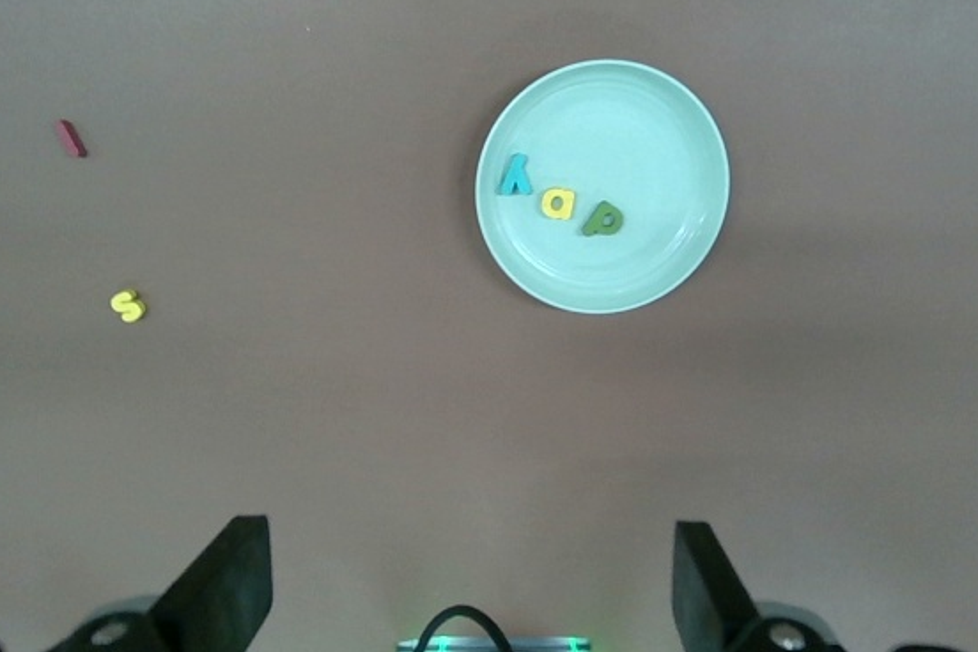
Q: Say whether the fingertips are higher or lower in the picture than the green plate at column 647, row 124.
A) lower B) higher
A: A
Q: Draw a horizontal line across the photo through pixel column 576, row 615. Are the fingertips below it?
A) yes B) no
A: B
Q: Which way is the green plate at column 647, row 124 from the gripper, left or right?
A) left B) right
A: B
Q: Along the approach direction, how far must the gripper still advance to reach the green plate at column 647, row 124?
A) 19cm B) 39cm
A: B
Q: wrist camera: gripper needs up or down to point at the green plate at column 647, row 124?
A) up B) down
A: A
